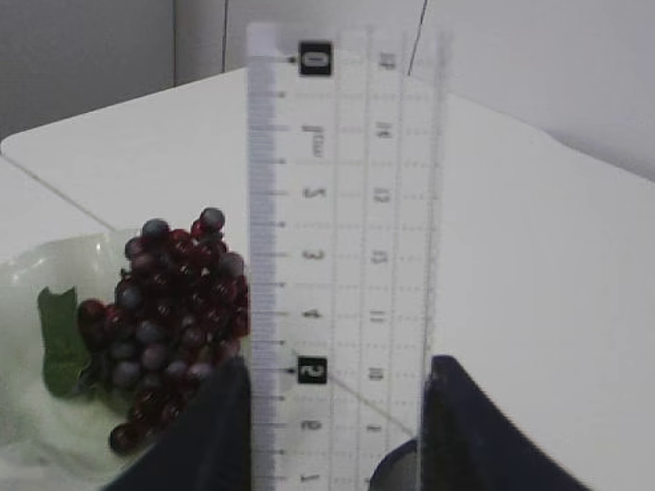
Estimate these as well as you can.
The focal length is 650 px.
The photo places point x=525, y=240 at a depth of 69.5 centimetres.
The photo places point x=346, y=49 at a depth of 9.6 centimetres.
The photo places point x=609, y=241 at a depth of 71.2 centimetres.
The photo places point x=454, y=33 at a depth of 95.1 centimetres.
The photo places point x=334, y=151 at a depth of 10.0 centimetres.
The photo places point x=274, y=413 at a depth of 11.0 centimetres.
In camera coordinates, point x=545, y=160 has a depth of 85.3 centimetres.
The straight-line distance between point x=545, y=160 and point x=346, y=49 is 81.2 centimetres.
